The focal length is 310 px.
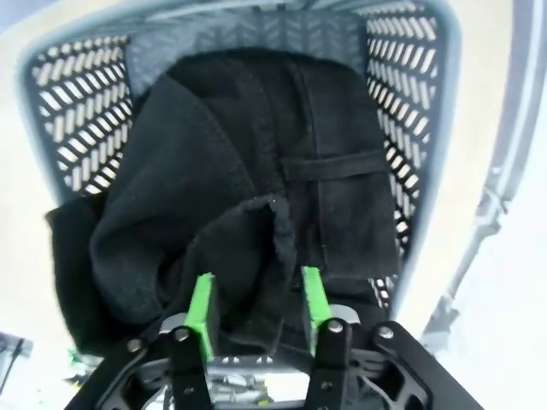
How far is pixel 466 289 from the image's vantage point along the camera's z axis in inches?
58.41

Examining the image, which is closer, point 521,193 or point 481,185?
point 481,185

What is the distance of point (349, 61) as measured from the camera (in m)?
0.225

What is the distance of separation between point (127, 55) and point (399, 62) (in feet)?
0.690

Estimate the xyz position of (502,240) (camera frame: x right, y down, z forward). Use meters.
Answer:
(1.145, 0.148, 1.264)

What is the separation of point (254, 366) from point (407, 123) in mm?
244

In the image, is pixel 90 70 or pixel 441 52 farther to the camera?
pixel 90 70

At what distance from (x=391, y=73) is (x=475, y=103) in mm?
128

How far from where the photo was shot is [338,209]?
19.1 cm

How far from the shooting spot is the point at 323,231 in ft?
0.637

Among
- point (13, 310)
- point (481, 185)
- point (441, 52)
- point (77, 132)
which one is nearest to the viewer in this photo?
point (441, 52)

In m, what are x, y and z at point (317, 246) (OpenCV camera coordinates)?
(0.028, 0.023, 0.196)

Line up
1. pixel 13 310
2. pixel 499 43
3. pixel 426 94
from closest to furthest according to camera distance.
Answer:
pixel 426 94 → pixel 499 43 → pixel 13 310

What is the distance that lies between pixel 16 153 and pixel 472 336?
189.9 cm

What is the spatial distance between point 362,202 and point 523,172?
1.495m

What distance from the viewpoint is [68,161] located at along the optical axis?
163 mm

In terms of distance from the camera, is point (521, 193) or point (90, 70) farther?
point (521, 193)

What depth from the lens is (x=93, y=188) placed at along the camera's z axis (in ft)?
0.625

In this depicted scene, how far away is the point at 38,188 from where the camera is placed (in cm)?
29.7

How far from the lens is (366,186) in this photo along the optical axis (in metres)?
0.187

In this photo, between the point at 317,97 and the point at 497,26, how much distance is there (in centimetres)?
20.1

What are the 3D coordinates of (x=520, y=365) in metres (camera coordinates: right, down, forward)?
(1.108, 0.692, 0.945)

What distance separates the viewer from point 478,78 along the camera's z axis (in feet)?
0.735
